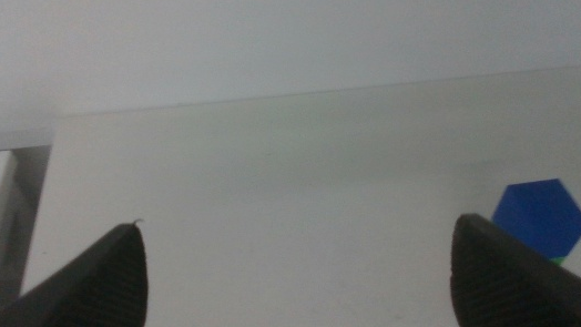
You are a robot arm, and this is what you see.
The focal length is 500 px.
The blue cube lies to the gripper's right.
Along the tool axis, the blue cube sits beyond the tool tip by 267 mm.
